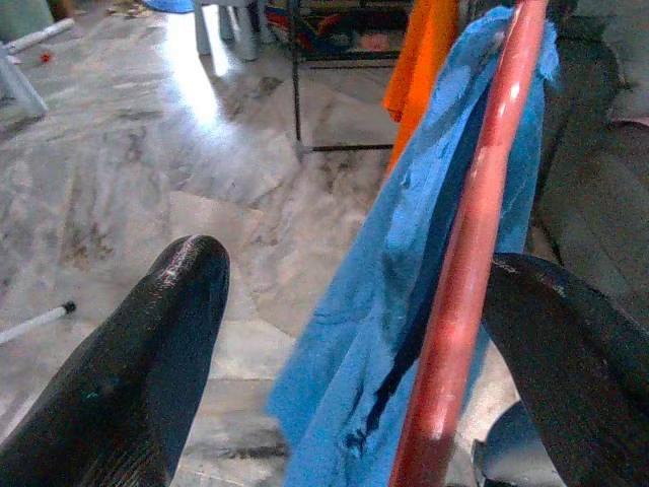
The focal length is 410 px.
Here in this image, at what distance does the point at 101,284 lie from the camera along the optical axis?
40.73 inches

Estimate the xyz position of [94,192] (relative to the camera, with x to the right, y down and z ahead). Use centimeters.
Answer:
(-73.1, -15.2, 128.5)

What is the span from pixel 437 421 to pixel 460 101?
0.315ft

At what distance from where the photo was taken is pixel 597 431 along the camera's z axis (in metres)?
0.062

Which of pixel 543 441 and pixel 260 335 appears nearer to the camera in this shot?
pixel 543 441

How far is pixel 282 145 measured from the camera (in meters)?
1.480

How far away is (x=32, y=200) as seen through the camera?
1.253m

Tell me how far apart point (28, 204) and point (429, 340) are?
1486mm

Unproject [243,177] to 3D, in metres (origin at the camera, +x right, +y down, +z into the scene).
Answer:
(-0.278, -0.209, 1.350)

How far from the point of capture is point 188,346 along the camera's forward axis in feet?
0.245

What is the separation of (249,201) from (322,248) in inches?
11.64

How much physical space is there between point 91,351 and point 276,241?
1.090 meters

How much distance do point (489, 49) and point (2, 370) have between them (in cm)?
111.3

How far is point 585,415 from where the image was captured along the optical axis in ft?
0.212

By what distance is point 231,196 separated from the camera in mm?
1283

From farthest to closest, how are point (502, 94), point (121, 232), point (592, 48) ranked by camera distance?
1. point (121, 232)
2. point (592, 48)
3. point (502, 94)

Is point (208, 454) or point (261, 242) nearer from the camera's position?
point (208, 454)

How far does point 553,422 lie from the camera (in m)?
0.073

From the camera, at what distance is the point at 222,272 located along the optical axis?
0.310 feet

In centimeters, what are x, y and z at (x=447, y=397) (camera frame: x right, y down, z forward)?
(2.3, 3.0, 8.0)

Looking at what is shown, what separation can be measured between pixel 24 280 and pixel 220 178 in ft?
1.966

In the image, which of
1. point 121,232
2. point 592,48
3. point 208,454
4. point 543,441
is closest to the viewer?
point 543,441
